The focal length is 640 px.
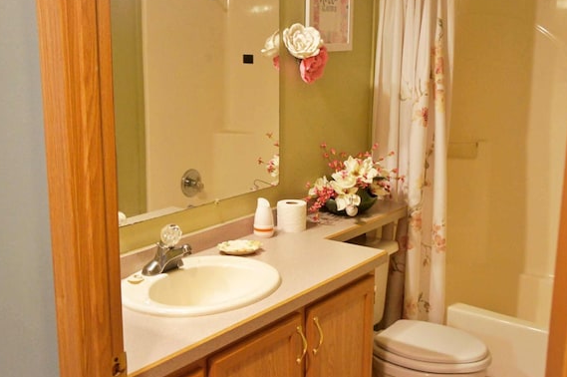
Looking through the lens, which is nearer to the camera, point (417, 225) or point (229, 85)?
point (229, 85)

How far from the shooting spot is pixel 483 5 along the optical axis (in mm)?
3104

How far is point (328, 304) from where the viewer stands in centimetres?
190

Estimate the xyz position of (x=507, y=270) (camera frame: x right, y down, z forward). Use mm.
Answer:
(1153, 423, 3283)

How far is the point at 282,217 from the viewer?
2308 mm

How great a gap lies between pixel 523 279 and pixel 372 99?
122 centimetres

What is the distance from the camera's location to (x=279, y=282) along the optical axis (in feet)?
5.83

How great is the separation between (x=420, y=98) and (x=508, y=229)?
3.24ft

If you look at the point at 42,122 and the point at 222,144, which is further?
the point at 222,144

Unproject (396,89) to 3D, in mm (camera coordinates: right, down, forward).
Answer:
(492, -433, 2787)

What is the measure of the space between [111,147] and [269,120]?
1.42 meters

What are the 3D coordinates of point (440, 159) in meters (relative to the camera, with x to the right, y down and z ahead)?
(0.67, -0.13, 2.74)

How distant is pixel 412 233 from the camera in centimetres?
278

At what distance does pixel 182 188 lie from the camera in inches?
81.0

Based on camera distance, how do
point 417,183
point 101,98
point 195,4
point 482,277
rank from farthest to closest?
1. point 482,277
2. point 417,183
3. point 195,4
4. point 101,98

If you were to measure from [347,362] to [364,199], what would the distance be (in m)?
0.70

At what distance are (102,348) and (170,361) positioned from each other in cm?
33

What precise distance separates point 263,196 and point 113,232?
4.54 feet

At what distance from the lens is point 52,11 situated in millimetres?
926

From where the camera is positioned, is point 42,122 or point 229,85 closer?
point 42,122

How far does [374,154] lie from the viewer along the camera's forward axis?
2.92 meters

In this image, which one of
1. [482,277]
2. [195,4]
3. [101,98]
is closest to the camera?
[101,98]

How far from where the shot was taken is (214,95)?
2.17m
